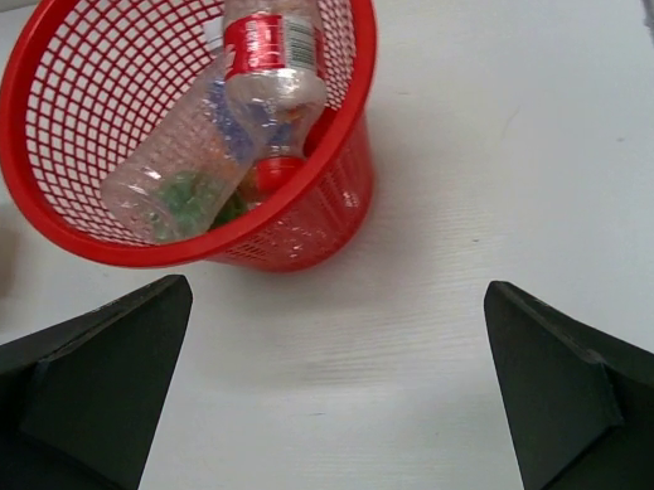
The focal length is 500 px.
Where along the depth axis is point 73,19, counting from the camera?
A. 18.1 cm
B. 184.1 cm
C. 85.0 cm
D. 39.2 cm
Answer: D
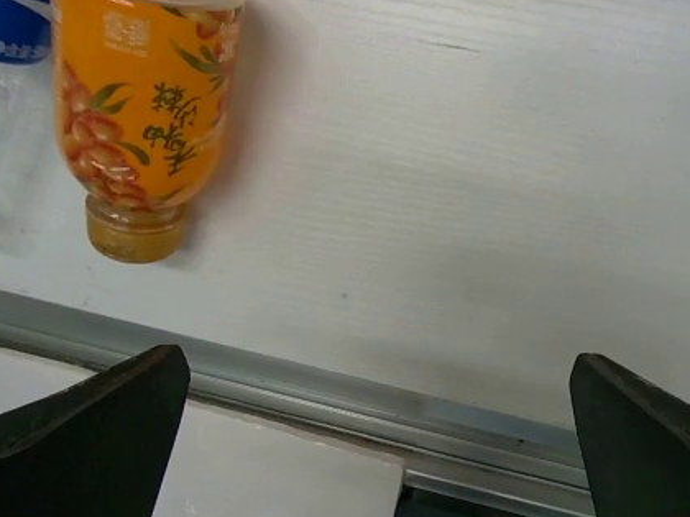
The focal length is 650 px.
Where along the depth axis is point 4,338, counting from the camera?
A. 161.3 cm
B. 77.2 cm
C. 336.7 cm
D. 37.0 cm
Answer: D
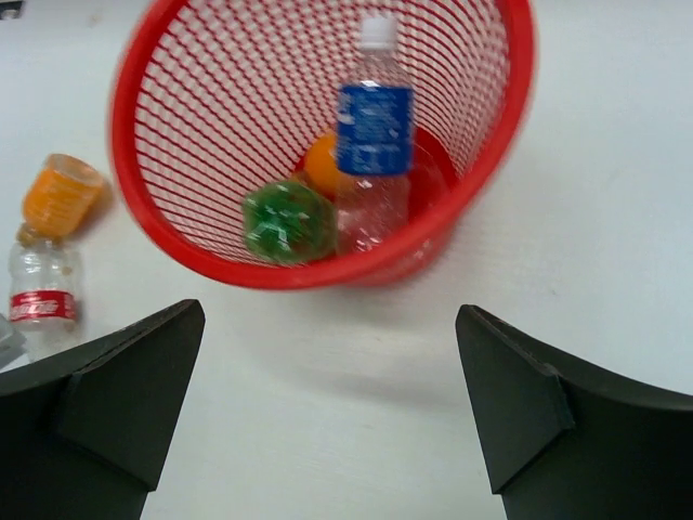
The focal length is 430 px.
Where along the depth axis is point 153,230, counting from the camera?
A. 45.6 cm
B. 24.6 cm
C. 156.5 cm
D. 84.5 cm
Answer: B
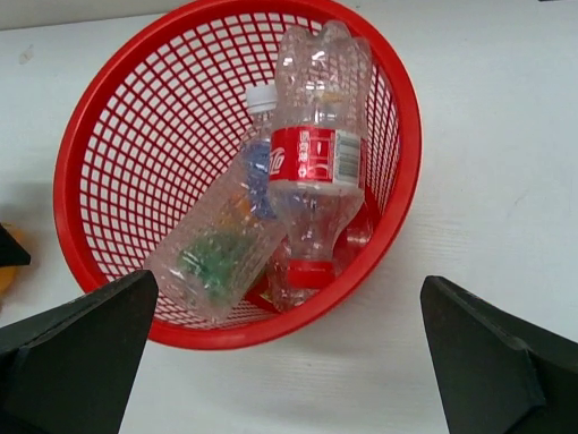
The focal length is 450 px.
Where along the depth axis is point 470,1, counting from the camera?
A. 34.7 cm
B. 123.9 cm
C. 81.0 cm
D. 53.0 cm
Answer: D
